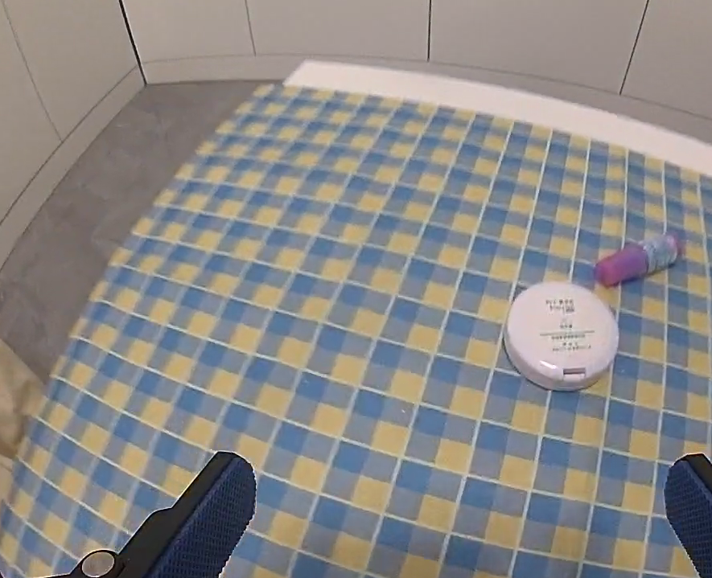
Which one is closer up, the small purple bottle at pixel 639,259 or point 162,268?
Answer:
small purple bottle at pixel 639,259
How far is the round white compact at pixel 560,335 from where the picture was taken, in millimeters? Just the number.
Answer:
218
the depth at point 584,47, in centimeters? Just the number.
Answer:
94.2
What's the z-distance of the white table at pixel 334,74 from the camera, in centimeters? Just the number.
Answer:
40.6
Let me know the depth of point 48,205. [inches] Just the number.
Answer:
44.0
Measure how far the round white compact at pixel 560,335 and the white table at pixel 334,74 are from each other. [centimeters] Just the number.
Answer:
30.7
